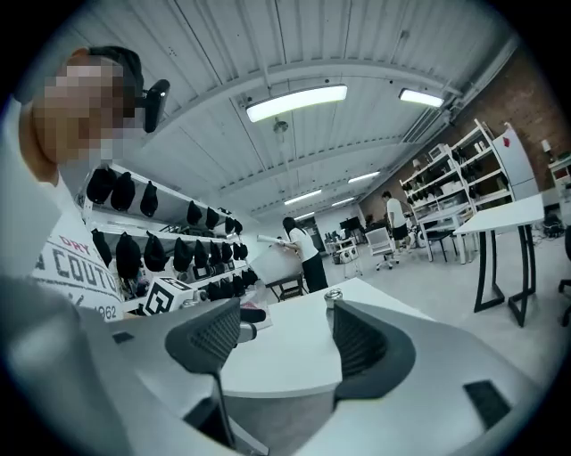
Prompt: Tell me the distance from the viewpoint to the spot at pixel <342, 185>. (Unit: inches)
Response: 174.3 inches

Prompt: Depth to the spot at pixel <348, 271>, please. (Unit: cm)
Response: 335.1 centimeters

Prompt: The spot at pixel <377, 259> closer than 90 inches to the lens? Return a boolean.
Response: false

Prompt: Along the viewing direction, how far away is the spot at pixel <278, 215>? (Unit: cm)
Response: 495.2 centimeters

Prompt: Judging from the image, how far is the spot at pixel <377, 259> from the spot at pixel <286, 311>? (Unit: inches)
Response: 142.0 inches

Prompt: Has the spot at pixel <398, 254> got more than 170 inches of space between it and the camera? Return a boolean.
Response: false

